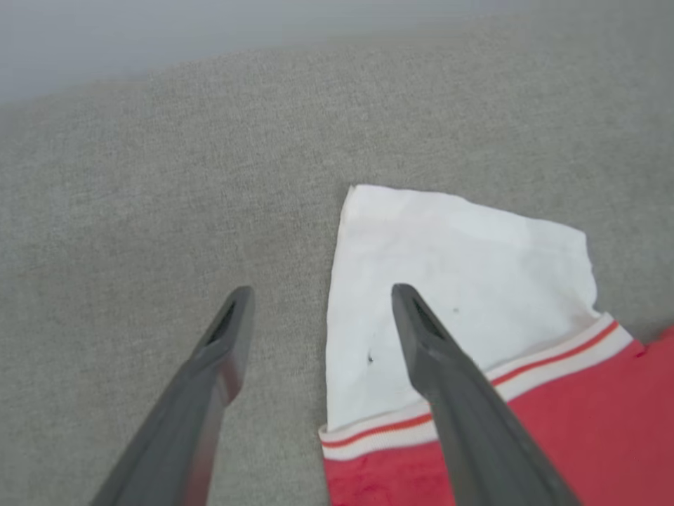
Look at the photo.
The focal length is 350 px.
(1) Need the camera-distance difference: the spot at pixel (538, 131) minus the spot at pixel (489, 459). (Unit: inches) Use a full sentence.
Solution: Taking the spot at pixel (489, 459) as the reference, the spot at pixel (538, 131) is farther away by 6.7in.
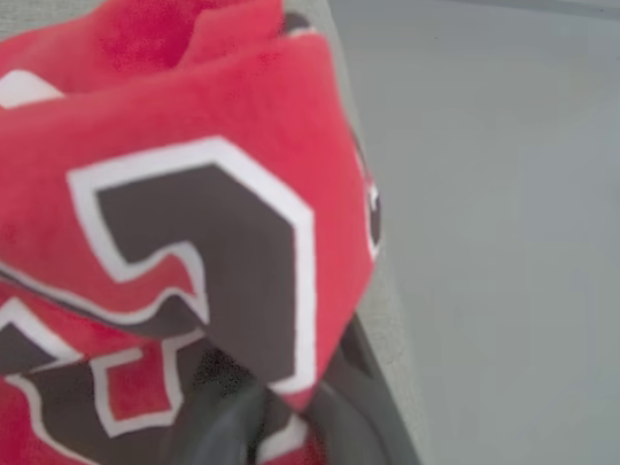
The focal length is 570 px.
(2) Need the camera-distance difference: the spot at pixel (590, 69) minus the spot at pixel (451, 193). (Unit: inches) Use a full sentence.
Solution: Taking the spot at pixel (451, 193) as the reference, the spot at pixel (590, 69) is farther away by 7.5in.
